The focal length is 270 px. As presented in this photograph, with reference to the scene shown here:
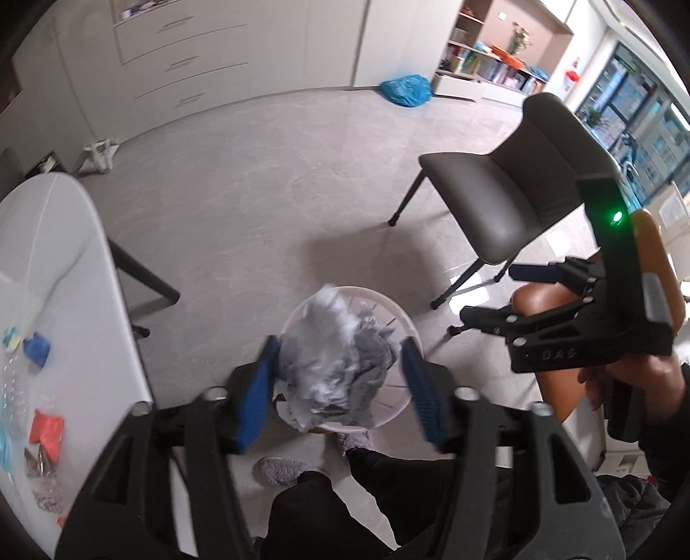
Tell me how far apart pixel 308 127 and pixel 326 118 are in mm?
169

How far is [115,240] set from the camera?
38.76 inches

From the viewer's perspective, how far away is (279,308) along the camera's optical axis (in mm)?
976

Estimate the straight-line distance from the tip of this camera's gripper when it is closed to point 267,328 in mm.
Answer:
861

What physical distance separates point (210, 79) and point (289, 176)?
974 millimetres

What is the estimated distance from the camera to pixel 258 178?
1216 millimetres

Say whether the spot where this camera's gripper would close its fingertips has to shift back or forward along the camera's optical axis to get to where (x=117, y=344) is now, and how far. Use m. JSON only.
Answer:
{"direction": "forward", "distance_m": 0.048}

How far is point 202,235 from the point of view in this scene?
105.4 cm

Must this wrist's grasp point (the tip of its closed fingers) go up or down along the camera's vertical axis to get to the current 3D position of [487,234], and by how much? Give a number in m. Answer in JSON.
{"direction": "up", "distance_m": 0.171}

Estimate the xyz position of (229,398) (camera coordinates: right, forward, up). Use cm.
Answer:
(-3.5, 7.3, -3.7)

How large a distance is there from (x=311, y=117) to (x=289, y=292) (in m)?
1.19

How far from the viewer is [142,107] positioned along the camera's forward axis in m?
1.09

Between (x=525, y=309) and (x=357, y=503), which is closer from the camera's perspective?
(x=525, y=309)

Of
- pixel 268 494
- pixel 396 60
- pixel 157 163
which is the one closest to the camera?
pixel 268 494

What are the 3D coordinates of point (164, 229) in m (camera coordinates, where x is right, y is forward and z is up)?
(-0.826, 1.043, 0.242)

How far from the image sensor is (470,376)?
3.144ft

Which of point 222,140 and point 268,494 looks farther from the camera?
point 222,140

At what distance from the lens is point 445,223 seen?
1.25 metres

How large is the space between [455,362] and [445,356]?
0.173 ft

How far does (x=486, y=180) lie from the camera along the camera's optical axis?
0.79m

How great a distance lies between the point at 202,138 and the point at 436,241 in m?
1.49

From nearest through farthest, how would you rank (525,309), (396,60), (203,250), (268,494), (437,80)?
(525,309), (268,494), (203,250), (396,60), (437,80)

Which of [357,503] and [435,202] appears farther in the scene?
[435,202]

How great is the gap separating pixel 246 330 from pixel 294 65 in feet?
5.59

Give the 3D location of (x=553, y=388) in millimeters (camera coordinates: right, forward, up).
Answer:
(576, 500, -291)

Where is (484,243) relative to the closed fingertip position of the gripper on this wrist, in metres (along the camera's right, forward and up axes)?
(0.416, 0.554, 0.143)

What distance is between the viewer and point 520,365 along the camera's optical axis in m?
0.11
